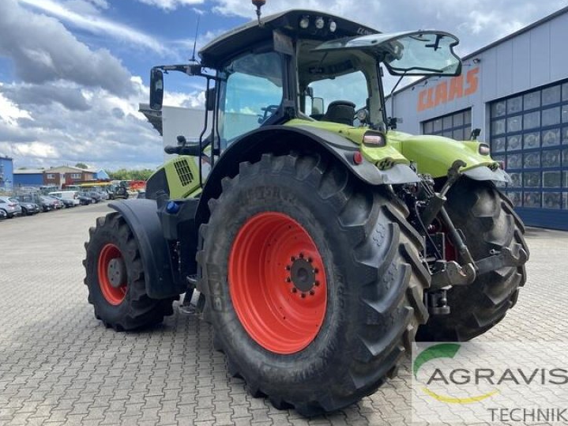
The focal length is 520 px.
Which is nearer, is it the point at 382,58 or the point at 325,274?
the point at 325,274

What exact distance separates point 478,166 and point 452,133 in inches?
665

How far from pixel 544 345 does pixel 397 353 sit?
240 centimetres

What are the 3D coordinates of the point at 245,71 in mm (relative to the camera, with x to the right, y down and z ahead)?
(-335, -1224, 4451)

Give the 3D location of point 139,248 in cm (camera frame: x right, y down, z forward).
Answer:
(-134, 33, 477)

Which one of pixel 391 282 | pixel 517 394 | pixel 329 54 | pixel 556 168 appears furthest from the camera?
pixel 556 168

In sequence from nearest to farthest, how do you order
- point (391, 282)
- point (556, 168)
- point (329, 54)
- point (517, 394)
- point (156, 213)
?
point (391, 282) < point (517, 394) < point (329, 54) < point (156, 213) < point (556, 168)

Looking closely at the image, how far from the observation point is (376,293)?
2890mm

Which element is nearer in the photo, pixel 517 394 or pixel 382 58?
pixel 517 394

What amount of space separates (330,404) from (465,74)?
1772 centimetres

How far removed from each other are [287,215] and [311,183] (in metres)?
0.30

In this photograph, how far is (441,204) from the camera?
3387 mm

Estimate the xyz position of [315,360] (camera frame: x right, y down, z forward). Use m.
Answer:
(0.19, 0.89, 3.12)

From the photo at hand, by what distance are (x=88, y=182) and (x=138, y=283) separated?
3005 inches

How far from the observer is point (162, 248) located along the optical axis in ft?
15.8

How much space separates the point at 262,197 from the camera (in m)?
3.45

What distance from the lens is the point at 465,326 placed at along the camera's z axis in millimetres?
4278

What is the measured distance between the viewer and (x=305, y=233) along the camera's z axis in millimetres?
3564

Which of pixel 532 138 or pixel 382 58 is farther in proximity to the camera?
pixel 532 138

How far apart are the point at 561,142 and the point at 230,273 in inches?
557

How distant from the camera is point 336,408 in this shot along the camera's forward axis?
3.07 metres

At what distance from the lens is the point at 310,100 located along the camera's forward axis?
4491 mm

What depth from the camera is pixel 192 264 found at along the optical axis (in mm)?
4681
